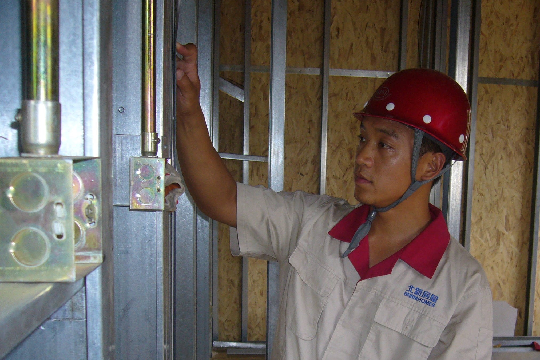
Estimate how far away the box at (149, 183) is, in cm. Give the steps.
Edge pixels: (147, 157), (146, 209)
Real span: about 8.0 cm
Span in pixels = sqrt((147 - 146)^2 + (209 - 157)^2) = 52 px
Focal length: about 690 px
Depth = focal length * real span / span in pixels = 690 * 8.0 / 52 = 106.2 cm
